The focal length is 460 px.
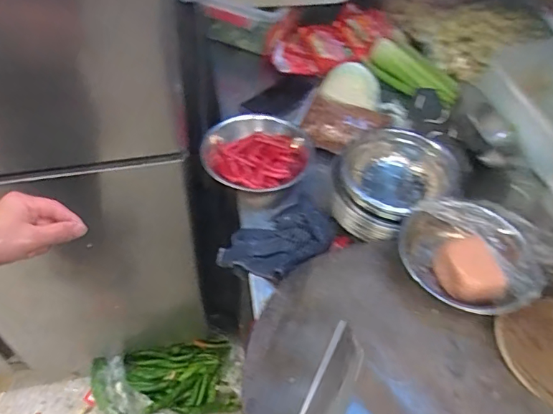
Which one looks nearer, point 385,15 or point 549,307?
point 549,307

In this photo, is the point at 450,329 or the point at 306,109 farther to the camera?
the point at 306,109

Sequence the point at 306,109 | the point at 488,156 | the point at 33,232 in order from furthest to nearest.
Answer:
the point at 306,109 > the point at 488,156 > the point at 33,232

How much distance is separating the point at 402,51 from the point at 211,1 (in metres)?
0.441

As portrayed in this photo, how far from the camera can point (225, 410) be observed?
4.309 ft

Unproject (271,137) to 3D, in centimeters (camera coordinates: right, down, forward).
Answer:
(-1.0, -12.9, 85.6)

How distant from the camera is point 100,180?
1.272 meters

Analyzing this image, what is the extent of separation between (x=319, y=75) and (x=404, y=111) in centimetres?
21.3

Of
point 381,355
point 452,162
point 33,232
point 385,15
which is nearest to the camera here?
point 33,232

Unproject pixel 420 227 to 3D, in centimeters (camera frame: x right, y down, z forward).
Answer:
(20.0, 2.8, 65.6)

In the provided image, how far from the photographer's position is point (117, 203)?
1.277 meters

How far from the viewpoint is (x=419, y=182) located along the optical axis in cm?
74.0

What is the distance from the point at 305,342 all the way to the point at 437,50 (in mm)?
792

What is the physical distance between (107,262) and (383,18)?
97.4 cm

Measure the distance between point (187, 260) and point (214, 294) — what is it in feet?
1.150

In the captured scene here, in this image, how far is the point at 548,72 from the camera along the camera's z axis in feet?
3.354

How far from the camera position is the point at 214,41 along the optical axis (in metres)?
1.076

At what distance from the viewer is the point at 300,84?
99.9 cm

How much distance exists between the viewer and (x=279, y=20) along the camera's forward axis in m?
0.996

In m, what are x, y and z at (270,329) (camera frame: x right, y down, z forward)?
(-0.007, 0.151, 0.567)

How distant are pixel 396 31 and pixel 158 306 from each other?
95.3 cm

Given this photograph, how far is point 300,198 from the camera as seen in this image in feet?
2.500

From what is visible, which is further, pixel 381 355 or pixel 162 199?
pixel 162 199
